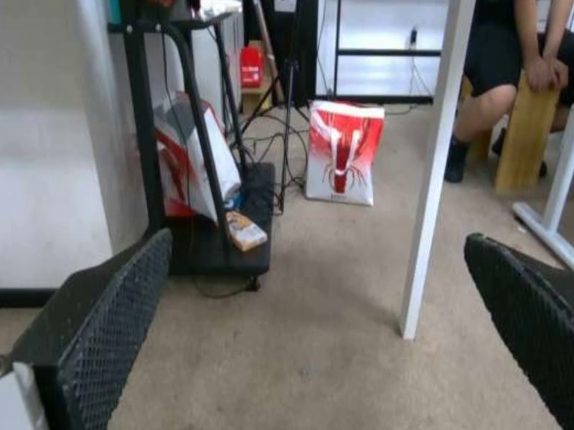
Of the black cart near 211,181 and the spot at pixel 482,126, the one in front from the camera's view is the black cart near 211,181.
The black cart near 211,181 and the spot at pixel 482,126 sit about 1.14 metres from each other.
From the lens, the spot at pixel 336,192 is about 1.52 metres away.
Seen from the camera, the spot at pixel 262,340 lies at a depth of 0.93 metres.
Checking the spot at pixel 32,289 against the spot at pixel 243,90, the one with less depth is the spot at pixel 32,289.
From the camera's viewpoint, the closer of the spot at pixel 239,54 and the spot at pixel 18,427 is the spot at pixel 18,427.
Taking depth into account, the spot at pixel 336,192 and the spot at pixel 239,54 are 1.24 metres apart.
